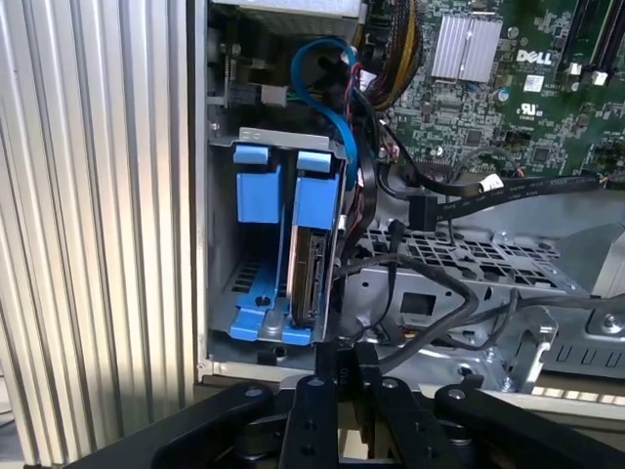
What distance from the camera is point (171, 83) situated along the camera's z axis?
327 mm

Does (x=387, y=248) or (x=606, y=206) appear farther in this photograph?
(x=606, y=206)

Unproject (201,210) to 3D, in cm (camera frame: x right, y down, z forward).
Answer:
(-5.5, -1.4, 19.1)

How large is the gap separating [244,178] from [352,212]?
0.086 m

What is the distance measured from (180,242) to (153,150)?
9.1 cm

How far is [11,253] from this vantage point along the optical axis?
39.2cm

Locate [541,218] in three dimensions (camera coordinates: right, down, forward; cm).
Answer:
(20.6, -1.8, 34.6)

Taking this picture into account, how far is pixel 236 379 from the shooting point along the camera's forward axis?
0.740 ft

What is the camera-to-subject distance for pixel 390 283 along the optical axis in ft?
0.891

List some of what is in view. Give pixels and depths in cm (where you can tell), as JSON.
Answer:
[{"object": "disk", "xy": [311, 278], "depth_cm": 22.1}, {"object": "blue cable", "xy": [296, 72]}]

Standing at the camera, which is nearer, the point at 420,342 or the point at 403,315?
the point at 420,342

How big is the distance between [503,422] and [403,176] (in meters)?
0.254

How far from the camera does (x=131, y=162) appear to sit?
1.158 ft

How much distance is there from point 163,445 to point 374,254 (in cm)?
23.2

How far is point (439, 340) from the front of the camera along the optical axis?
0.865 ft

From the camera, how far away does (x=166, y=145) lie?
346 millimetres

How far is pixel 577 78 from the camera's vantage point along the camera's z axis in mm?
289
